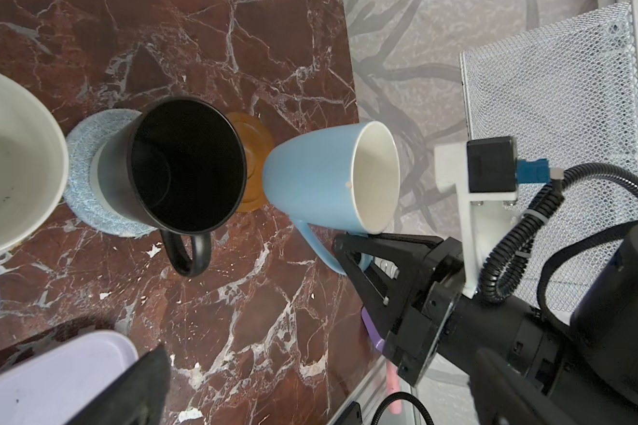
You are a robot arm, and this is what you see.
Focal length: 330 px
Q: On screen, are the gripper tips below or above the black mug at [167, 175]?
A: Below.
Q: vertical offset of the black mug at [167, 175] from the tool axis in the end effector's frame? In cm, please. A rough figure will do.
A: Down 4cm.
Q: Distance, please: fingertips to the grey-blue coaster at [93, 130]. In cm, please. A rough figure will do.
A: 27cm.
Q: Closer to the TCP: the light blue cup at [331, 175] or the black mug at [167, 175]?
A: The light blue cup.
